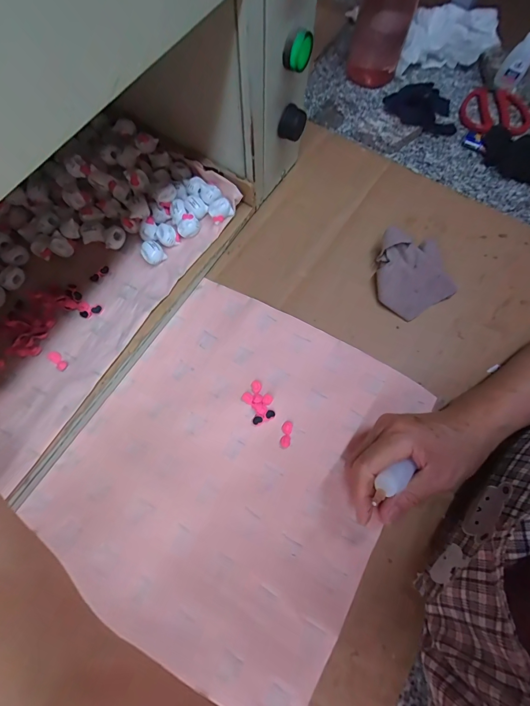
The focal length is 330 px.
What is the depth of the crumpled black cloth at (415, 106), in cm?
43.5
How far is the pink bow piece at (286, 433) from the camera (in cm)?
31.9
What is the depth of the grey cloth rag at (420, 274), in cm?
35.9
